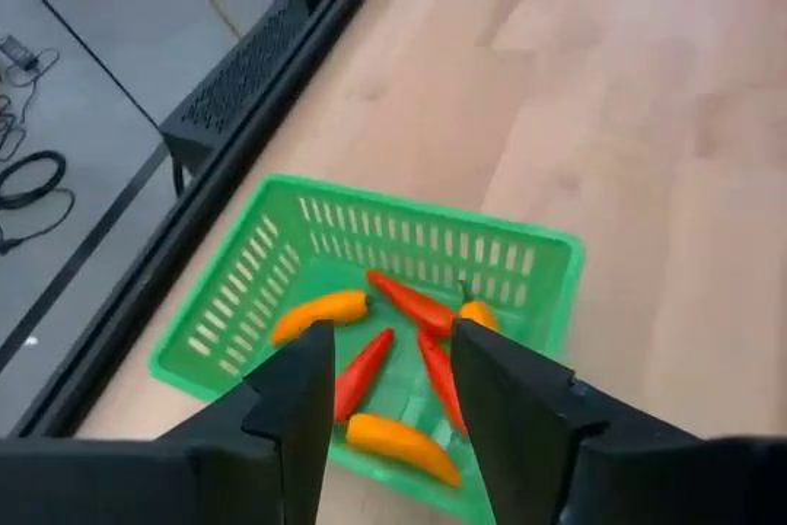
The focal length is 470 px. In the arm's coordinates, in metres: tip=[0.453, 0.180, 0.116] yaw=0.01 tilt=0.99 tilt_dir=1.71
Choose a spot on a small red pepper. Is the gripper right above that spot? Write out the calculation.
Small red pepper: pixel (437, 363)
Going straight down, the gripper lands at: (425, 460)
Offset right in the image ≈ 0.009 m
Offset up in the image ≈ 0.042 m
Image right, in the arm's axes = (cos(yaw), sin(yaw)) = (cos(0.01), sin(0.01)) = (1.000, 0.010)
Image up, in the arm's axes = (-sin(yaw), cos(yaw)) = (-0.010, 1.000)
Move = offset right * image right + offset up * image up = 0.009 * (1.000, 0.010) + 0.042 * (-0.010, 1.000) = (0.009, 0.042) m
Target = tip + move = (0.453, 0.180) + (0.009, 0.042) = (0.462, 0.222) m
Length of the move = sqrt(0.009^2 + 0.042^2) = 0.043 m
Lined up (within 0.02 m)? 0.043 >= 0.02, so no
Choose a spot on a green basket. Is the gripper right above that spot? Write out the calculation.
Green basket: pixel (321, 231)
Going straight down, the gripper lands at: (425, 460)
Offset right in the image ≈ -0.042 m
Offset up in the image ≈ 0.113 m
Image right, in the arm's axes = (cos(yaw), sin(yaw)) = (cos(0.01), sin(0.01)) = (1.000, 0.010)
Image up, in the arm's axes = (-sin(yaw), cos(yaw)) = (-0.010, 1.000)
Move = offset right * image right + offset up * image up = -0.042 * (1.000, 0.010) + 0.113 * (-0.010, 1.000) = (-0.043, 0.113) m
Target = tip + move = (0.453, 0.180) + (-0.043, 0.113) = (0.410, 0.293) m
Length of the move = sqrt((-0.043)^2 + 0.113^2) = 0.121 m
Lined up (within 0.02 m)? 0.121 >= 0.02, so no
